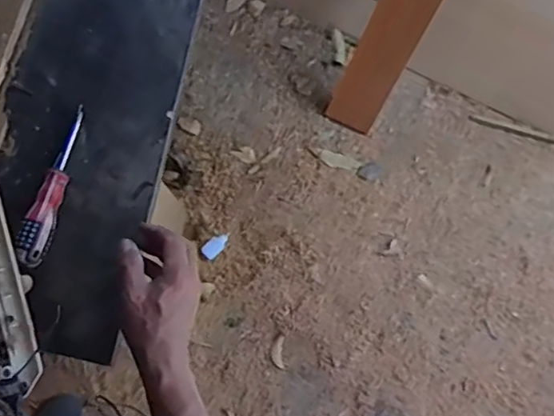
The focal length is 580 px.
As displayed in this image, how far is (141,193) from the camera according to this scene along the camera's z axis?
0.660 meters

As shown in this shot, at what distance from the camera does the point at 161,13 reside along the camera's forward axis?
0.718 meters

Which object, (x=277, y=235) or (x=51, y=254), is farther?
(x=277, y=235)

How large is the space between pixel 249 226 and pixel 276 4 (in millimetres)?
685

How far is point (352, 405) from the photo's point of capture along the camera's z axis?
1508 mm

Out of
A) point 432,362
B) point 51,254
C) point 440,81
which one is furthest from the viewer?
point 440,81

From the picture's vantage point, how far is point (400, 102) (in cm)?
171.9

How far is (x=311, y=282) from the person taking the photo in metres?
1.574

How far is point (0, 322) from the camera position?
407 mm

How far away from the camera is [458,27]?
5.211ft

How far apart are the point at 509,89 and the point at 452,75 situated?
15.1 cm

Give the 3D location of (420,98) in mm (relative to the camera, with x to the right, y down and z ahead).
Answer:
(404, -310, 1724)

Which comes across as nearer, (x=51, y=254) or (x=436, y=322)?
(x=51, y=254)

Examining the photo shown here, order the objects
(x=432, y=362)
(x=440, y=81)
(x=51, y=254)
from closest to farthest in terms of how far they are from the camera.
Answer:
1. (x=51, y=254)
2. (x=432, y=362)
3. (x=440, y=81)

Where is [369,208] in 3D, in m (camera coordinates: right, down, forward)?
(0.249, 0.002, 1.630)

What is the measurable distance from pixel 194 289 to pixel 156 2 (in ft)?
1.289

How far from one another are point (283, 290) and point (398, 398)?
0.396m

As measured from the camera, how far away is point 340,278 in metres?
1.586

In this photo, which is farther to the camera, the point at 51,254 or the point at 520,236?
the point at 520,236

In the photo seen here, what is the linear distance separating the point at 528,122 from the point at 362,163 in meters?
0.469

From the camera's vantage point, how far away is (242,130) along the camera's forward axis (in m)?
1.648

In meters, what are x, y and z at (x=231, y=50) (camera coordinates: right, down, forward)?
(-0.136, -0.465, 1.713)

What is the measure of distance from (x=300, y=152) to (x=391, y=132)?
0.864 feet
